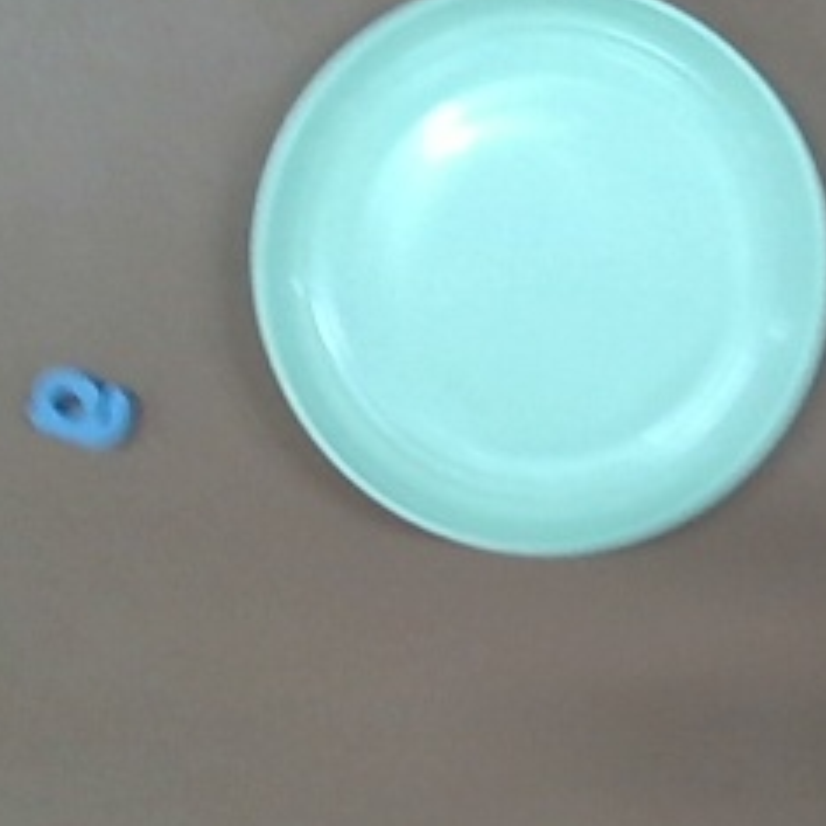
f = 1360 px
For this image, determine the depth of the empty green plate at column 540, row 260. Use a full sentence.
From where the picture was taken, the empty green plate at column 540, row 260 is about 0.488 m away.

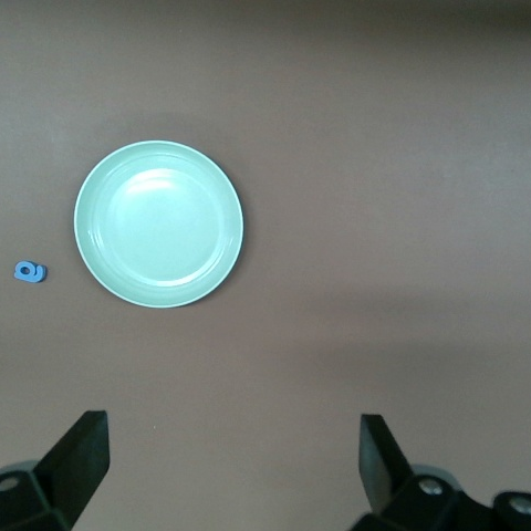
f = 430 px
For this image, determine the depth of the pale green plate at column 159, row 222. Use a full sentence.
From where the picture was taken, the pale green plate at column 159, row 222 is about 0.529 m away.

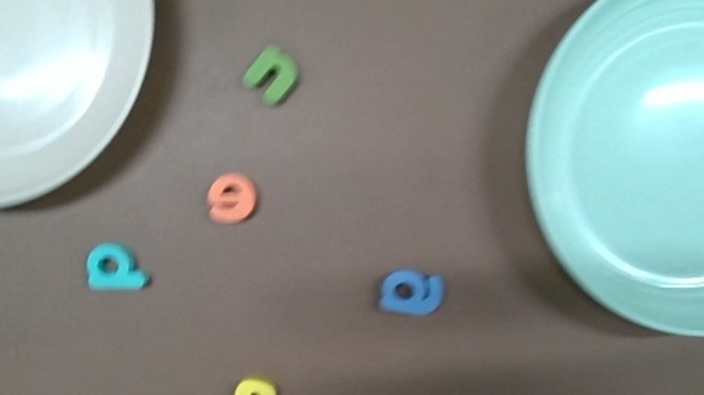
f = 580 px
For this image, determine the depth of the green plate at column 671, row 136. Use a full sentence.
From where the picture was taken, the green plate at column 671, row 136 is about 0.317 m away.

